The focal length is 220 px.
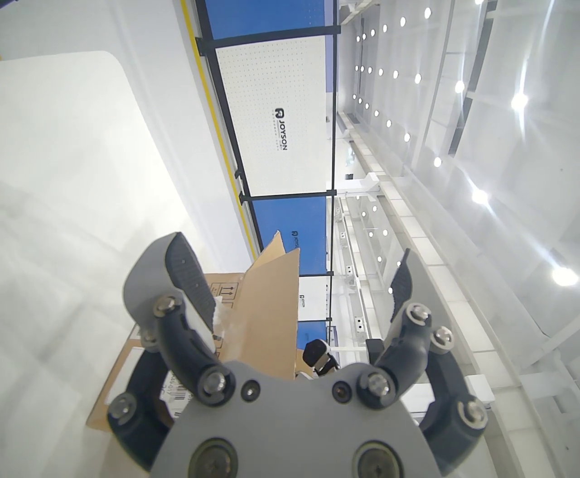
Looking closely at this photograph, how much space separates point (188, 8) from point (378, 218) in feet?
28.877

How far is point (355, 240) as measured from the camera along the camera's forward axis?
910.4 centimetres

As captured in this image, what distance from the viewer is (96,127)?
0.907 ft

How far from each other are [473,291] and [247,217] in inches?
245.17

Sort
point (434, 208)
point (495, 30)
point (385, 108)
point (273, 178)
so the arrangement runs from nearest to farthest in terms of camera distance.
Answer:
point (273, 178)
point (495, 30)
point (434, 208)
point (385, 108)

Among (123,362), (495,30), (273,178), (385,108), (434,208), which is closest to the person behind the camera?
(123,362)

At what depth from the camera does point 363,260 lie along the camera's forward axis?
8975mm

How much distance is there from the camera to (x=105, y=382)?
27.4 cm

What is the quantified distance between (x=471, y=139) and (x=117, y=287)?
733.1 centimetres

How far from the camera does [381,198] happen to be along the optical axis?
29.382 feet

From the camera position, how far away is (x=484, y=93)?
472.9 cm

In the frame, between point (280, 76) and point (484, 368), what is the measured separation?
274.30 inches

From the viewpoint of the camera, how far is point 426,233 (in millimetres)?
7078

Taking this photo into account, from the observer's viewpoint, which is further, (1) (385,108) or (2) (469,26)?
(1) (385,108)

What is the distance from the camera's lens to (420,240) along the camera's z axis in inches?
270.97

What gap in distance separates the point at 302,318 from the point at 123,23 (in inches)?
177.50

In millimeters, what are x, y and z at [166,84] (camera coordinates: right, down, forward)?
(-849, -1010, 1354)

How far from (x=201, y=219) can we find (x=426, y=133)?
309.95 inches

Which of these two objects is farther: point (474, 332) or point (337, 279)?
point (337, 279)

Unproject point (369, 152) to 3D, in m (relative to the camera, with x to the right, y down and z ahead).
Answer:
(3.168, -3.771, 9.397)

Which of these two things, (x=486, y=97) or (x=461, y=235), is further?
(x=461, y=235)

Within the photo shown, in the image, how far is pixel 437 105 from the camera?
6274 mm

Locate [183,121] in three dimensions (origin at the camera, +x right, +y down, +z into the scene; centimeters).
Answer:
(-82.5, -86.1, 153.6)
